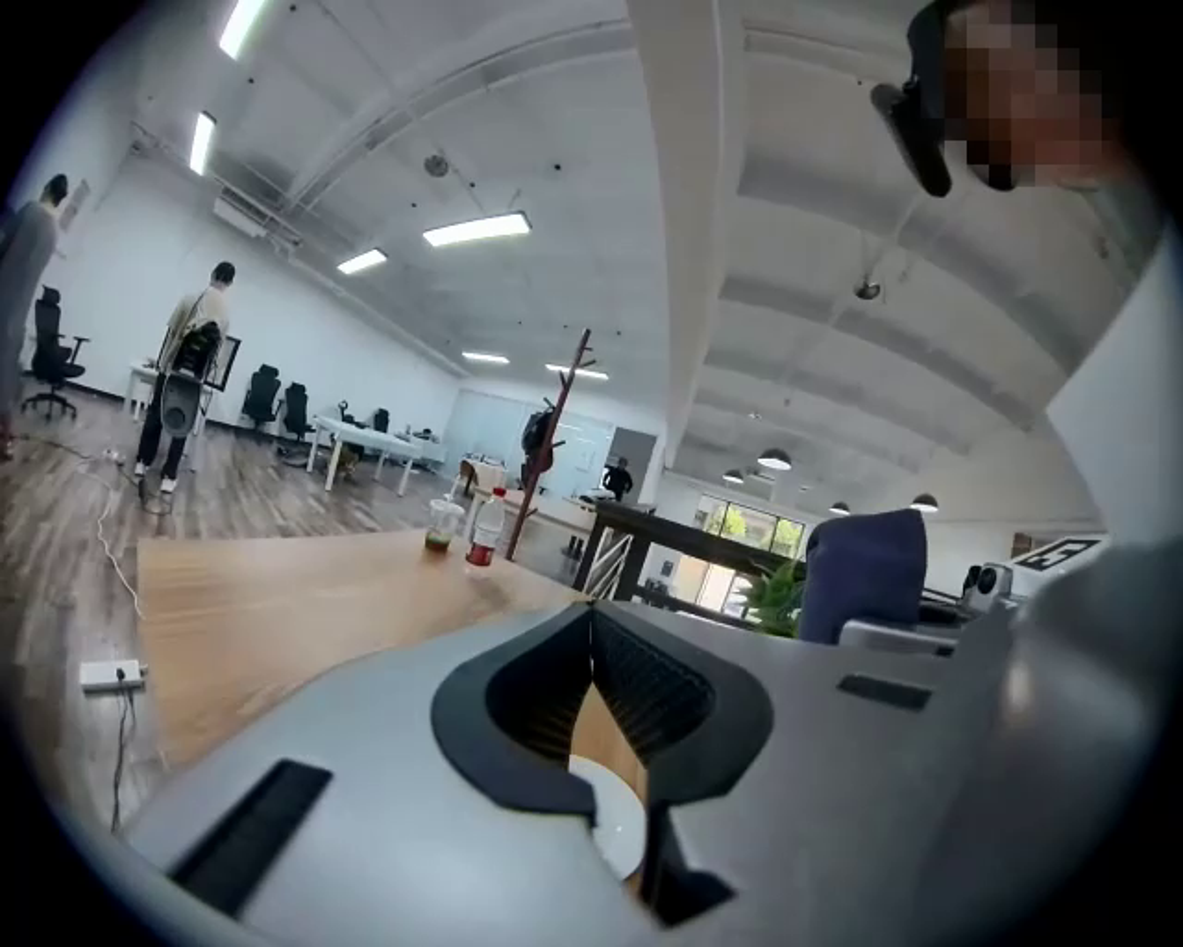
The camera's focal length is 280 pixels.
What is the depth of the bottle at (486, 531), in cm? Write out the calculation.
True span ~ 19.0 cm
Endpoints: (475, 564), (501, 487)
Apparent span = sqrt((501 - 475)**2 + (564 - 487)**2) = 81 px
Depth = focal length * true span / apparent span = 280 * 19.0 / 81 = 65.7 cm
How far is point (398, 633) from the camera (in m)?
0.34
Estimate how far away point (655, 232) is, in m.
2.27
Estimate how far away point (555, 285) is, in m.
3.54
